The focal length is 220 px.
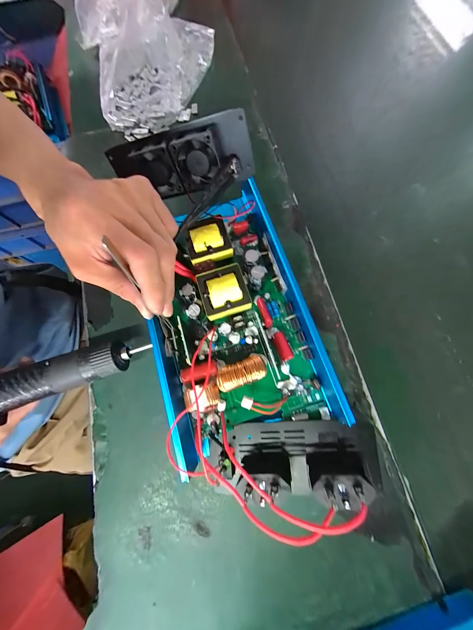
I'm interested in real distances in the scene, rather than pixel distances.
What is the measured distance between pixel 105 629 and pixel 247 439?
0.635 ft

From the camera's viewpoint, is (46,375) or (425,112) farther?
(425,112)

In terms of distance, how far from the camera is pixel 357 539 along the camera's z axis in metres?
0.189

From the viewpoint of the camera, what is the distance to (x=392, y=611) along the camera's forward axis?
17.5 cm

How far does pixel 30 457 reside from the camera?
333 millimetres

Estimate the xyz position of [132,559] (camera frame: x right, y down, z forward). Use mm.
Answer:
(-93, 219, 195)

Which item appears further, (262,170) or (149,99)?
(149,99)

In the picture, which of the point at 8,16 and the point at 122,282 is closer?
the point at 122,282

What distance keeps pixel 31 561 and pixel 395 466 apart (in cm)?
104.2

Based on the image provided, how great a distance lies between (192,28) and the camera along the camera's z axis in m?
0.338

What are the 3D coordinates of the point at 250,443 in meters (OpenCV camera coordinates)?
(0.013, 0.115, 0.195)

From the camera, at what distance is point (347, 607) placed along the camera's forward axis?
17.8 centimetres

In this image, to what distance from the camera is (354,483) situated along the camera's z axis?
151 mm

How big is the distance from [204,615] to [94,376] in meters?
0.221

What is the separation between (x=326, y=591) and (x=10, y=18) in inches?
58.60

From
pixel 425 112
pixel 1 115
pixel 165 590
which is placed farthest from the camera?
pixel 425 112

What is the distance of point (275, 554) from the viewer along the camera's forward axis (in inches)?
7.48

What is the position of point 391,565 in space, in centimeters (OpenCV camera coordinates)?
(13.0, 21.0, 18.3)

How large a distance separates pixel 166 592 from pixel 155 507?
0.208 ft

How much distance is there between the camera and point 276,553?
0.624 ft

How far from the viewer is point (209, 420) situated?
20.0cm

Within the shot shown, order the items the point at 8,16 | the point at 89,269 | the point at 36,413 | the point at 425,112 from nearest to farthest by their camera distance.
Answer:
the point at 89,269 < the point at 36,413 < the point at 8,16 < the point at 425,112

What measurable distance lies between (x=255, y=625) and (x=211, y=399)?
185 millimetres
